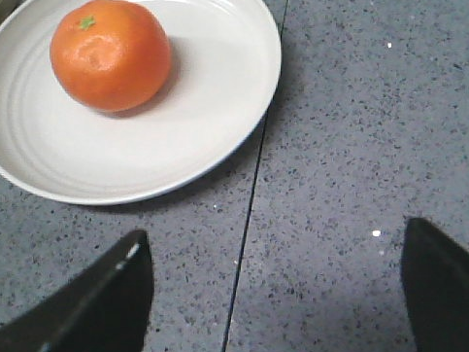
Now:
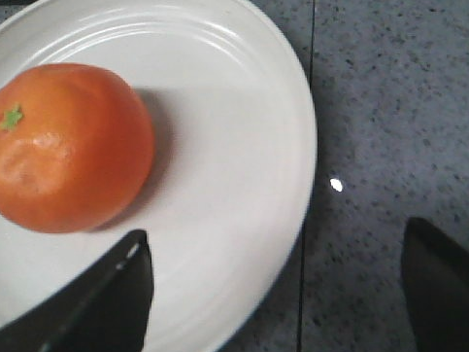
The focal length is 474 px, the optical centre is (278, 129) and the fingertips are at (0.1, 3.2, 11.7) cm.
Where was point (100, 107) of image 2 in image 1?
[145, 25]
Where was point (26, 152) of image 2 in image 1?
[96, 42]
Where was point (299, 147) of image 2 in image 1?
[268, 74]
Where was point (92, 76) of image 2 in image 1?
[140, 8]
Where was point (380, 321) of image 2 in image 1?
[305, 186]
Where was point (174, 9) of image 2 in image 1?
out of view
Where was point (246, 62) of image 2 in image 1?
[237, 25]
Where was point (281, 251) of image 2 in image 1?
[247, 129]
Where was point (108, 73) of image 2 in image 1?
[149, 11]
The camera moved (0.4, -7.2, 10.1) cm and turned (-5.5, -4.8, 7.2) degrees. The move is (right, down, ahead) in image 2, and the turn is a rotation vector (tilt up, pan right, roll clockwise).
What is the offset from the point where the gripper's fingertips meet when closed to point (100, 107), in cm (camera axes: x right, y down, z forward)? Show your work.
In image 1: (145, 25)
Lens distortion: small
Without the rotation = (145, 25) rotated by (5.5, 4.8, -7.2) degrees = (169, -6)
Parallax in y = -6 − 107 = -113 px
Pixels from centre = -6 − 129 = -135 px
Depth = (focal length × move down − pixels from centre × move ahead) / parallax = (474 × (-7.2) − (-135) × 10.1) / (-113) = (-3412.8 − (-1363.5)) / (-113) = -2049.3 / (-113) = 18.1 cm
Right of the camera = (x − centre x) × depth / focal length = (100 − 278) × 18.1 / 474 = -6.8 cm
Down from the camera = (y − centre y) × depth / focal length = (107 − 129) × 18.1 / 474 = -0.8 cm
From the fingertips = (right, down, depth) − fingertips = (-6.8, -0.8, 18.1) − (0.1, 3.2, 11.7) = (-6.9, -4.0, 6.4) cm
Between the fingers? no
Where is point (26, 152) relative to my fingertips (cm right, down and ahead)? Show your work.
In image 1: (96, 42)
Lens distortion: small
Without the rotation = (96, 42) rotated by (5.5, 4.8, -7.2) degrees = (125, 18)
Parallax in y = 18 − 152 = -134 px
Pixels from centre = 18 − 129 = -111 px
Depth = (focal length × move down − pixels from centre × move ahead) / parallax = (474 × (-7.2) − (-111) × 10.1) / (-134) = (-3412.8 − (-1121.1)) / (-134) = -2291.7 / (-134) = 17.1 cm
Right of the camera = (x − centre x) × depth / focal length = (26 − 278) × 17.1 / 474 = -9.1 cm
Down from the camera = (y − centre y) × depth / focal length = (152 − 129) × 17.1 / 474 = 0.8 cm
From the fingertips = (right, down, depth) − fingertips = (-9.1, 0.8, 17.1) − (0.1, 3.2, 11.7) = (-9.2, -2.4, 5.4) cm
Between the fingers? no
